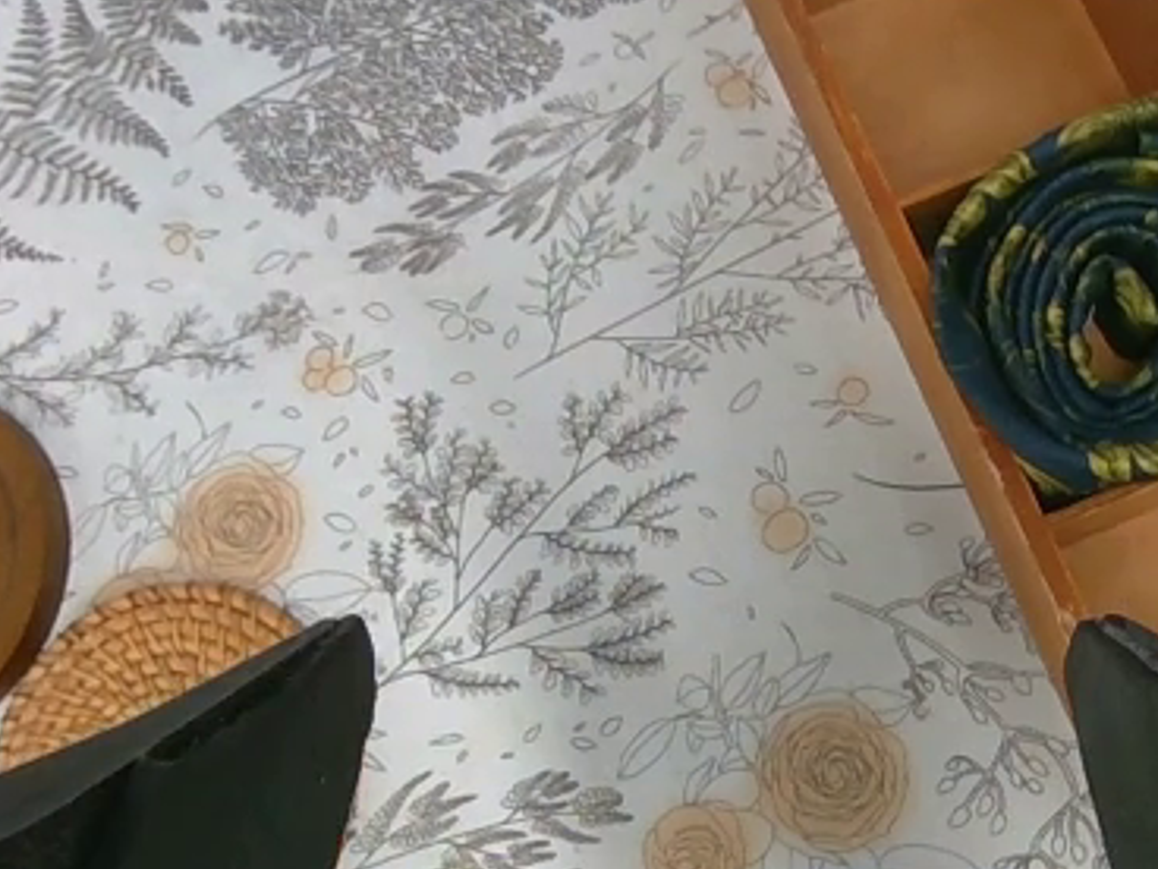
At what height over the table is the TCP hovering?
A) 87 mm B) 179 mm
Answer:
B
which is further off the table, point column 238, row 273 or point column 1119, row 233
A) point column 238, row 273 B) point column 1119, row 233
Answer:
B
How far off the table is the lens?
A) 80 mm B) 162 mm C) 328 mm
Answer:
C
